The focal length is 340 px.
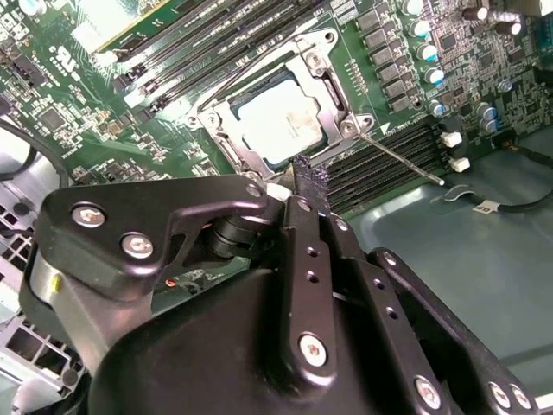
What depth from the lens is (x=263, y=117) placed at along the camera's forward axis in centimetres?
20.4

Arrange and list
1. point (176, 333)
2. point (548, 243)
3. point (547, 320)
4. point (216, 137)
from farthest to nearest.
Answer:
1. point (216, 137)
2. point (548, 243)
3. point (547, 320)
4. point (176, 333)

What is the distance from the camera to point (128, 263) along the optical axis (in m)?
0.066

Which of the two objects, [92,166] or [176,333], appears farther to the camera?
[92,166]

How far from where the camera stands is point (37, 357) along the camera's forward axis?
0.730 feet

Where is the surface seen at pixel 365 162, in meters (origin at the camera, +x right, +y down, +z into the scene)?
(0.060, -0.029, 0.229)

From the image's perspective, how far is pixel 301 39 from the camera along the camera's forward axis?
0.610ft

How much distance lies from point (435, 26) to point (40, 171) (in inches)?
10.75

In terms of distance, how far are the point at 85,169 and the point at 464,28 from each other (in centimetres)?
24.7

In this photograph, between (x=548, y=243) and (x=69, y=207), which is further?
(x=548, y=243)

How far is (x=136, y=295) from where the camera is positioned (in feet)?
0.229

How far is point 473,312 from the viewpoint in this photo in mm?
160

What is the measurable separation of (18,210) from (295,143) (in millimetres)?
213

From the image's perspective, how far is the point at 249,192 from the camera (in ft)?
0.361

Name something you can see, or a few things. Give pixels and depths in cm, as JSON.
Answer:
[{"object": "chip", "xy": [285, 117], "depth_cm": 20.5}, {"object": "socket", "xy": [246, 156], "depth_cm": 21.9}, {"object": "cover", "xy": [328, 91], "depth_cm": 19.9}]

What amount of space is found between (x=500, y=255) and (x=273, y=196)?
130mm

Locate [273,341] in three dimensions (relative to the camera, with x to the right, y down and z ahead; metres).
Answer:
(0.000, 0.026, 0.065)

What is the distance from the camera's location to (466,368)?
82mm
